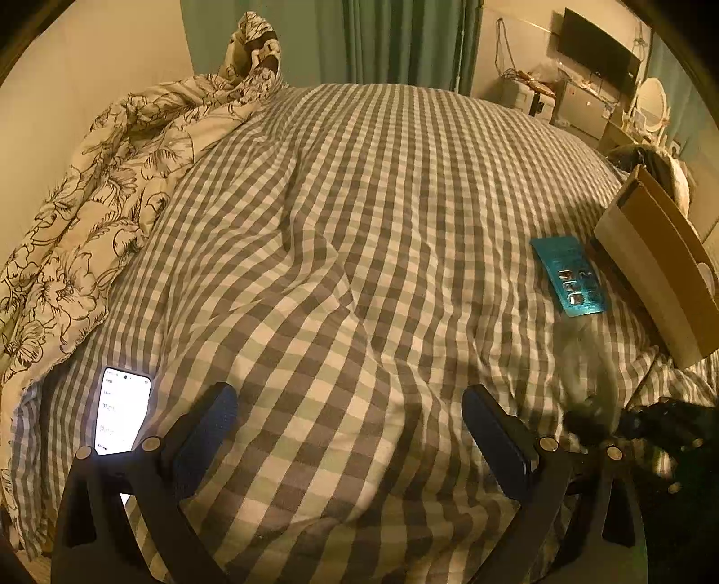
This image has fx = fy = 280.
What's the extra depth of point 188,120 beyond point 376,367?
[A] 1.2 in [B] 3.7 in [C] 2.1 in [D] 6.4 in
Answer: [D] 6.4 in
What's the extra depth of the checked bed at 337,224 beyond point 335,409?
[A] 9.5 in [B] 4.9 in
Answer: [B] 4.9 in
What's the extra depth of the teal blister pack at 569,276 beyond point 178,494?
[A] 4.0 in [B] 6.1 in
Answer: [B] 6.1 in
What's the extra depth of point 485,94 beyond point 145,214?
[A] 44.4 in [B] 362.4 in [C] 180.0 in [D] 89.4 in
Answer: [A] 44.4 in
